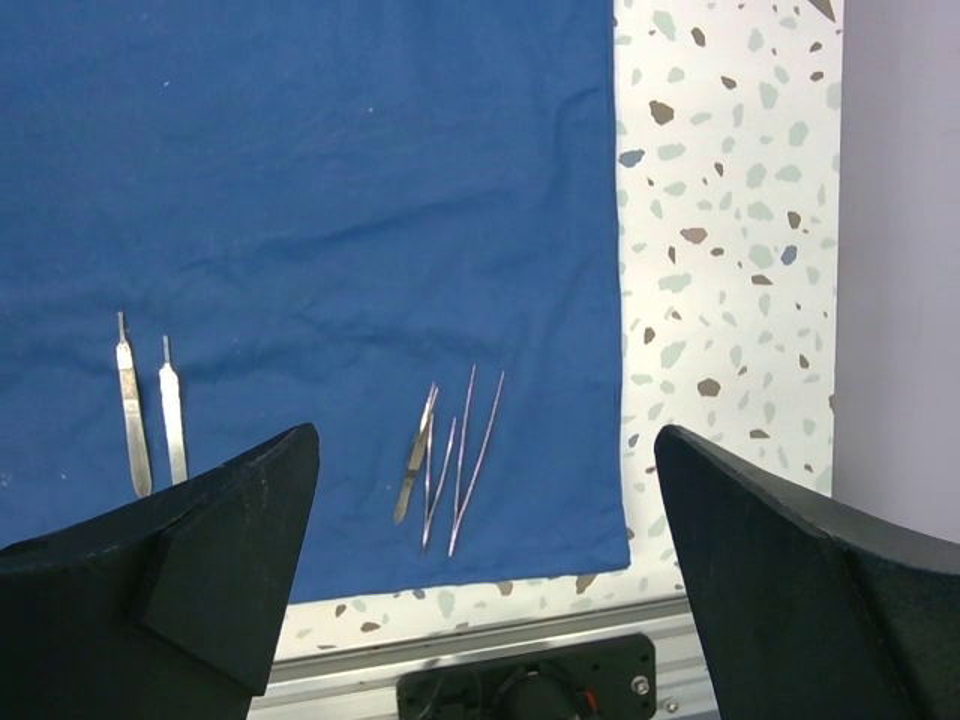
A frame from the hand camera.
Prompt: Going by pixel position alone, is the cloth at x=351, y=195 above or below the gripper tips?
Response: In the 2D image, the cloth at x=351, y=195 is above the gripper tips.

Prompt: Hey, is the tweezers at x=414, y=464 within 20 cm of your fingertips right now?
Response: no

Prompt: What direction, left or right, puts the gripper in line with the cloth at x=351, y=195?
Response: I'm going with left.

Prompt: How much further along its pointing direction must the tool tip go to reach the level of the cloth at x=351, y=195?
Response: Around 23.9 cm forward.

